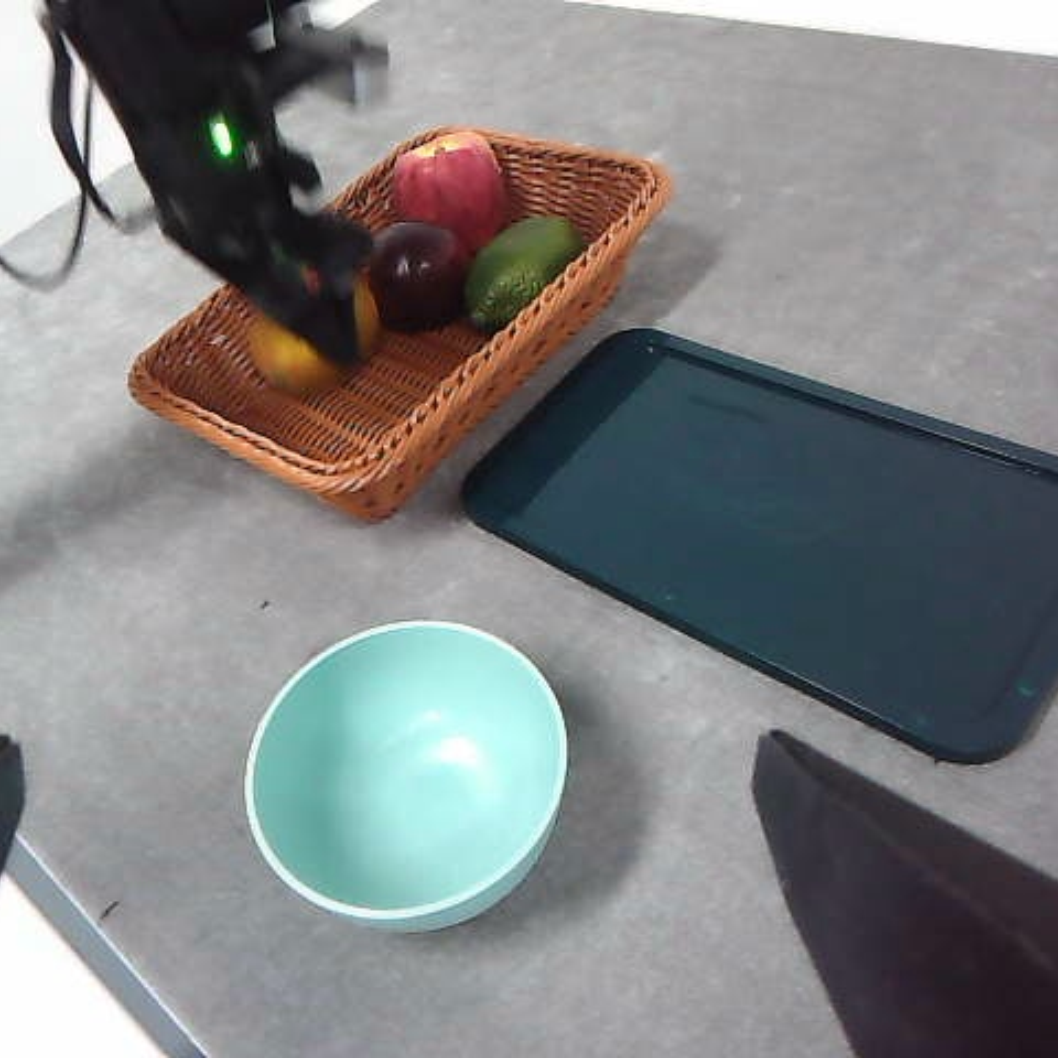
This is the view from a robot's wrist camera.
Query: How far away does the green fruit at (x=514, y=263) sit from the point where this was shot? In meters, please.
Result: Approx. 0.54 m
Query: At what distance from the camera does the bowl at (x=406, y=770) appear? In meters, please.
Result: Approx. 0.41 m
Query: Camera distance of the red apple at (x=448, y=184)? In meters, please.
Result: Approx. 0.59 m
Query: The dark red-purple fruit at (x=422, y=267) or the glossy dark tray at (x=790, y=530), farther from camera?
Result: The dark red-purple fruit
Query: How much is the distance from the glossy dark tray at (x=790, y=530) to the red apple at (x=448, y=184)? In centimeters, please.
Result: Approx. 29 cm
